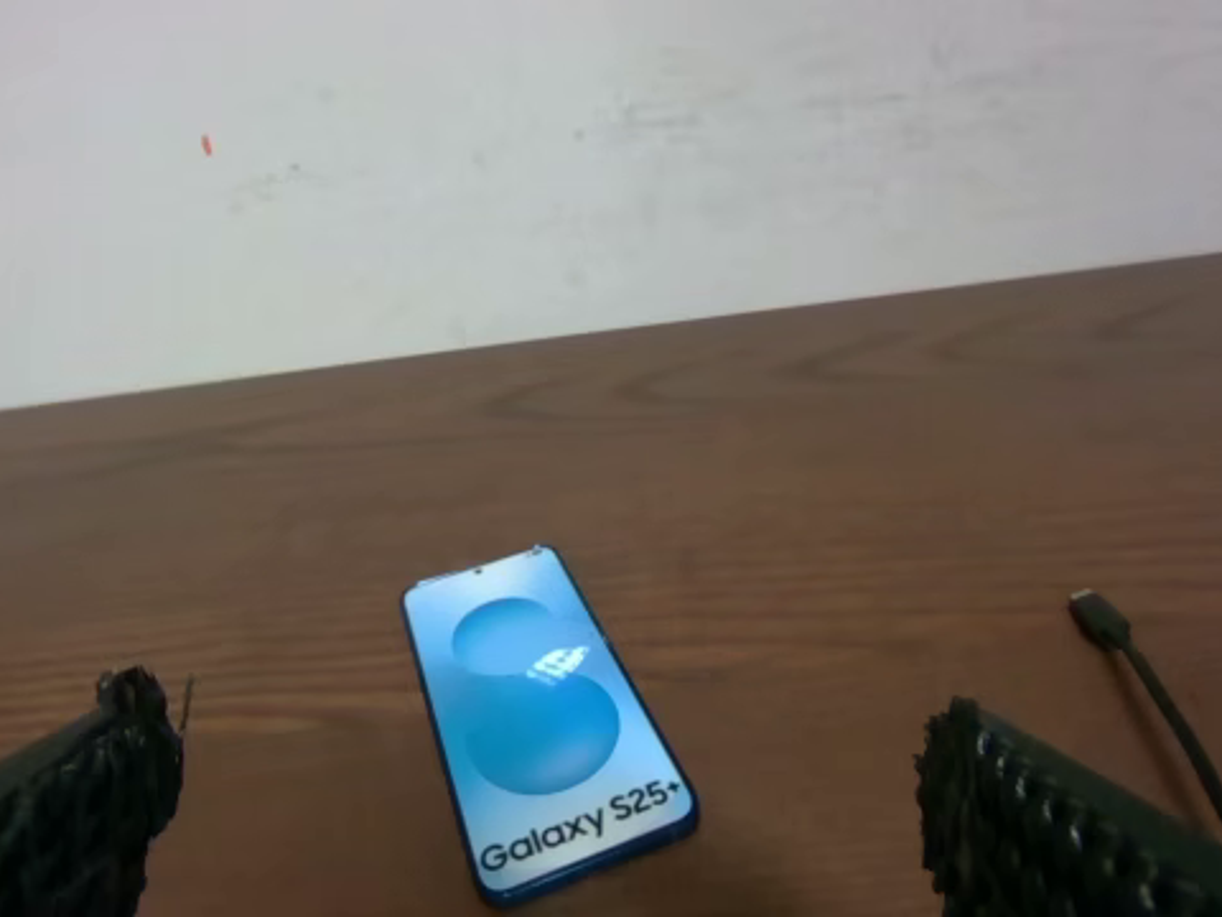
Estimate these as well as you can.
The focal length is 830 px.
Hey, how wide's the phone? (in metres)
approx. 0.073 meters
What distance is the phone from the camera at? (in metres)
approx. 0.271 meters
